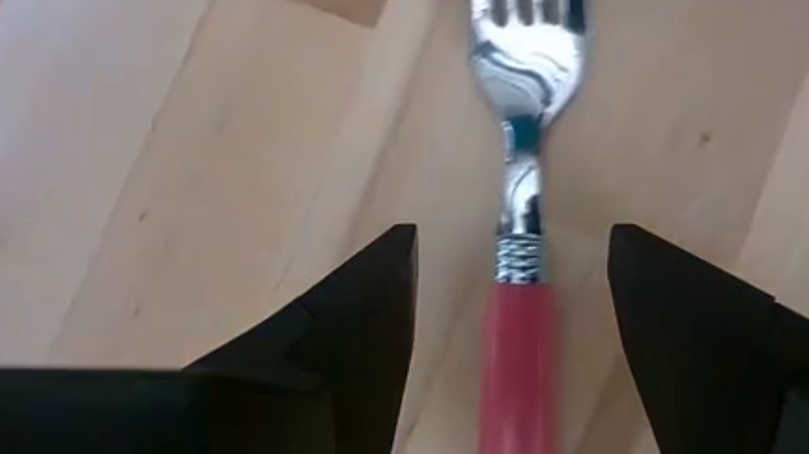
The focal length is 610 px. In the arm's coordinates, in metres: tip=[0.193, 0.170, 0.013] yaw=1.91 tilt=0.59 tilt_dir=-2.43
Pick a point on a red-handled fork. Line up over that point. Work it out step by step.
Red-handled fork: at (520, 120)
Where the gripper would land: (524, 249)
Offset right in the picture: about -0.001 m
Offset up in the picture: about 0.028 m
Picture right, in the arm's axes = (cos(yaw), sin(yaw)) = (cos(1.91), sin(1.91)) = (-0.333, 0.943)
Picture up, in the arm's axes = (-sin(yaw), cos(yaw)) = (-0.943, -0.333)
Move = offset right * picture right + offset up * picture up = -0.001 * (-0.333, 0.943) + 0.028 * (-0.943, -0.333) = (-0.026, -0.010) m
New position = tip + move = (0.193, 0.170) + (-0.026, -0.010) = (0.167, 0.160) m
Distance to move = sqrt((-0.026)^2 + (-0.010)^2) = 0.028 m
Lined up before moving (within 0.02 m)? 0.028 >= 0.02, so no
